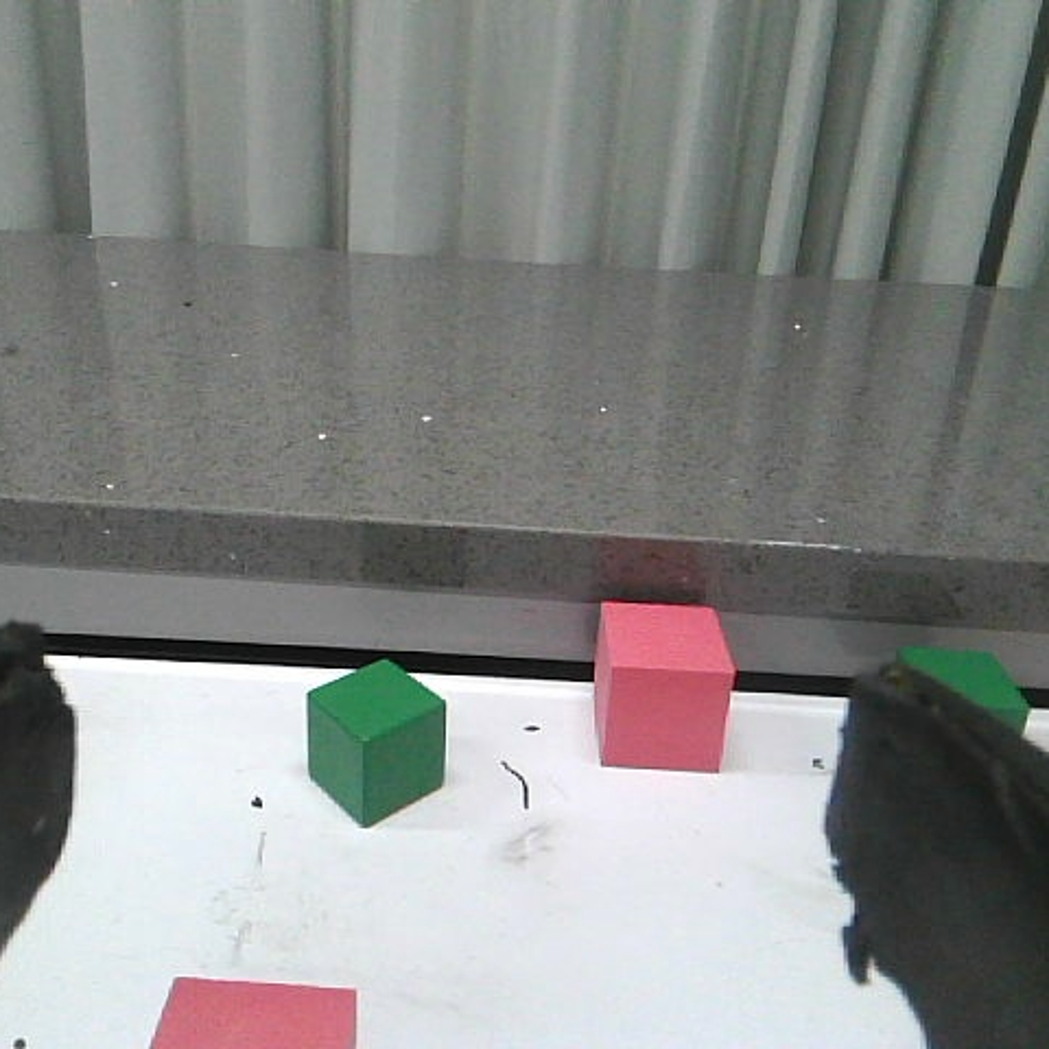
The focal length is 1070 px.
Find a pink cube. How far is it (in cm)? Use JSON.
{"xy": [663, 672], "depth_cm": 51.2}
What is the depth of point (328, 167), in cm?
115.9
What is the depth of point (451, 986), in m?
0.416
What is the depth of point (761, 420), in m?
0.736
